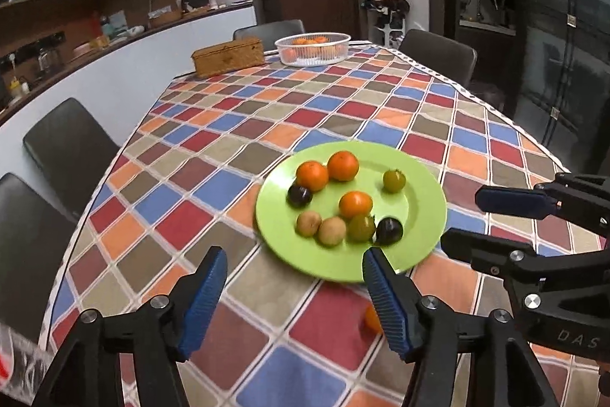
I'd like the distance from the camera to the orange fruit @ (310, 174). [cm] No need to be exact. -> The camera is 31 cm from the orange fruit @ (310, 174).
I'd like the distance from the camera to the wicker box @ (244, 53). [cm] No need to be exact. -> The camera is 83 cm from the wicker box @ (244, 53).
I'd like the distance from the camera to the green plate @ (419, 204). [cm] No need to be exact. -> The camera is 28 cm from the green plate @ (419, 204).
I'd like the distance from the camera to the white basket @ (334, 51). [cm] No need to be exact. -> The camera is 76 cm from the white basket @ (334, 51).
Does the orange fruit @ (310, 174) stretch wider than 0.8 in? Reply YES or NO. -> YES.
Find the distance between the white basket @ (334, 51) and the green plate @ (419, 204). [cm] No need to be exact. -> About 66 cm apart.
